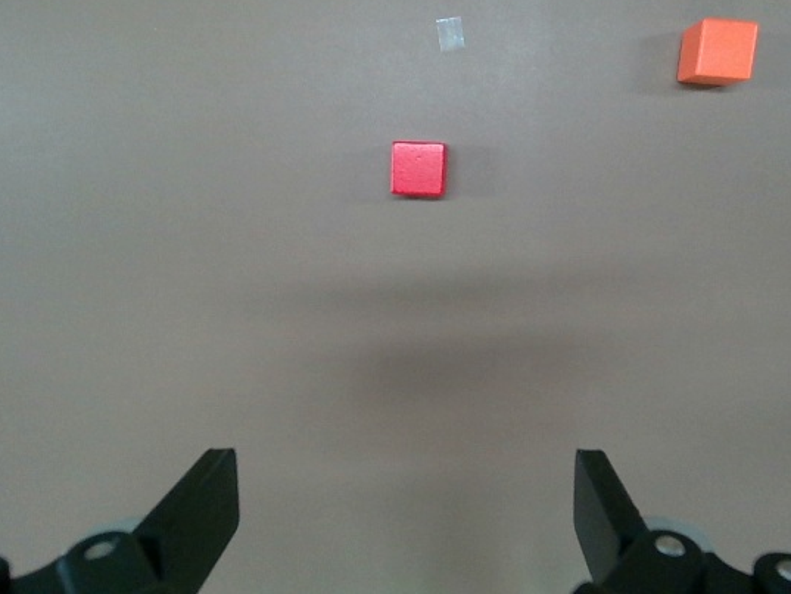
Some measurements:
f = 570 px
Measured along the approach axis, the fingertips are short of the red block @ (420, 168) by 37.3 centimetres.
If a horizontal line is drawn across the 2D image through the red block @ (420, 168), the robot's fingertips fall below it.
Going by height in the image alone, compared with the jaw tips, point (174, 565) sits lower.
